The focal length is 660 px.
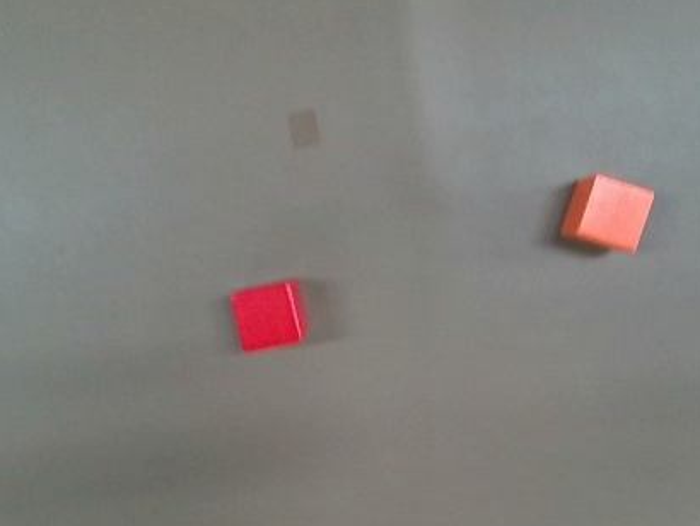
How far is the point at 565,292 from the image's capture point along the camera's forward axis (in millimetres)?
571

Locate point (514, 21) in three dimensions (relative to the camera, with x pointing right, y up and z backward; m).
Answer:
(0.137, 0.200, -0.558)

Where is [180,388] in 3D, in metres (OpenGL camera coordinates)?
(-0.151, -0.112, -0.585)

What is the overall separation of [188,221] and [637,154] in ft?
1.27

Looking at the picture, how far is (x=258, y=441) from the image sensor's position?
1.921ft

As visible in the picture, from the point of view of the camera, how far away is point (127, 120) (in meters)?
0.57

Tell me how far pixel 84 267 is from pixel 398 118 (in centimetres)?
30.1

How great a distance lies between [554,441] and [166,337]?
35.6 cm

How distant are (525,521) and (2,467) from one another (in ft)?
1.57

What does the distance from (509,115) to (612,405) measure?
0.27 meters

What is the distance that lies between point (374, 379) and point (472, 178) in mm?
193

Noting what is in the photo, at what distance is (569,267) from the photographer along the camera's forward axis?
22.43 inches

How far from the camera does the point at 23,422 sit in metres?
0.59

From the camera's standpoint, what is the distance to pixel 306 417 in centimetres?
58.3

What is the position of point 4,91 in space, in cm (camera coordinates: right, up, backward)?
(-29.4, 14.6, -57.3)

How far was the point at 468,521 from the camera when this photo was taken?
1.918 ft

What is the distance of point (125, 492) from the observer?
0.59 metres

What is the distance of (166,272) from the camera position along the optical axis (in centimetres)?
57.9
